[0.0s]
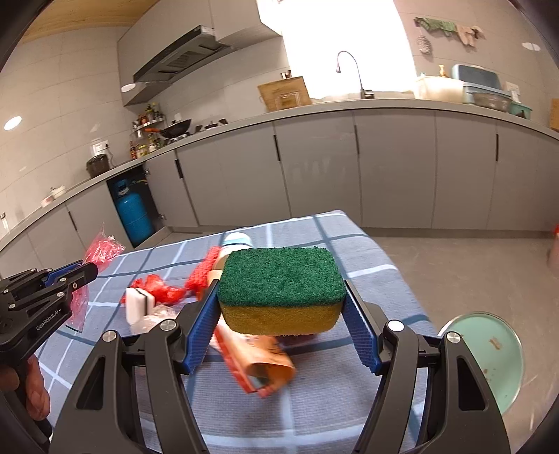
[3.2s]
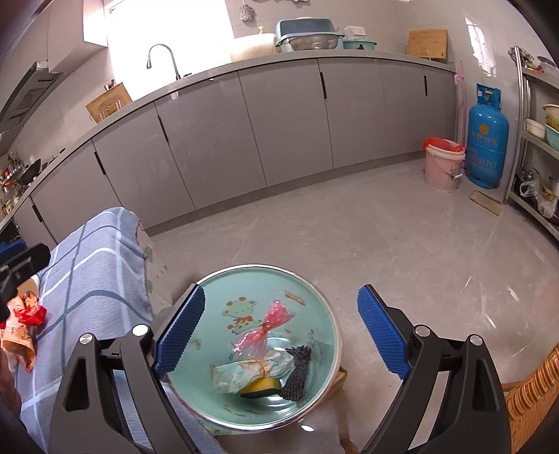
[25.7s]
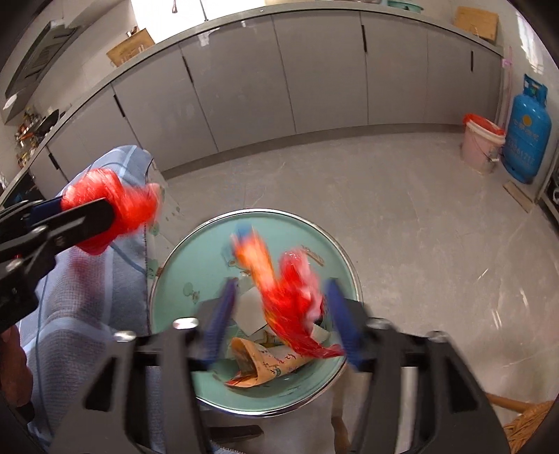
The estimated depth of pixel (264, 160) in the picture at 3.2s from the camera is 4ft.
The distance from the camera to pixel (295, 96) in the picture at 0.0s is 4ft.
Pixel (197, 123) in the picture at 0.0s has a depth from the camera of 6ft.
